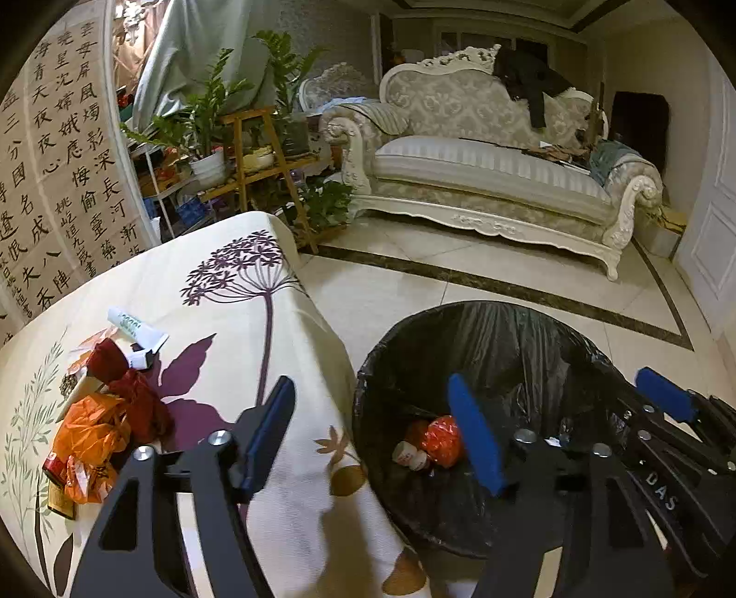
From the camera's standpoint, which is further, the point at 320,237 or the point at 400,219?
the point at 400,219

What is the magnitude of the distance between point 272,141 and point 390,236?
2.590 ft

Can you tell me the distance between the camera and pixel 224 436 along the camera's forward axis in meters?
0.069

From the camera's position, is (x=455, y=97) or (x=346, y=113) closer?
(x=346, y=113)

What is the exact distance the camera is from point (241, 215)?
35.6 centimetres

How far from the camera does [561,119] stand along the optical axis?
1235 millimetres

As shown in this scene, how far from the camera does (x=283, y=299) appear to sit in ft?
0.697

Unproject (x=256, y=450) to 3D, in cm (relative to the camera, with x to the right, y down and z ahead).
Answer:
(-3.3, 4.4, 7.0)

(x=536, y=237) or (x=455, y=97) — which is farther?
(x=455, y=97)

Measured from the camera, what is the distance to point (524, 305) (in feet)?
3.510

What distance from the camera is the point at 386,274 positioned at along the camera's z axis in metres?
1.266

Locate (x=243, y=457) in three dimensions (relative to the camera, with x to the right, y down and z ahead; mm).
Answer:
(-36, 45, 66)

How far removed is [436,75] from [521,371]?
6.713 ft

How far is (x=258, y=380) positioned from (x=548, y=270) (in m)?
1.466

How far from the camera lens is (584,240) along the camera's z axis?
1.132 meters

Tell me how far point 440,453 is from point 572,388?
0.557 ft

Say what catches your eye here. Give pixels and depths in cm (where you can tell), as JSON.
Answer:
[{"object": "black-lined bin", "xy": [484, 322], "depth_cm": 30.8}, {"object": "white bottle", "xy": [410, 456], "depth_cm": 25.9}, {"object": "orange bag", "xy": [90, 432]}]

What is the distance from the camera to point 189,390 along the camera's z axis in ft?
0.505
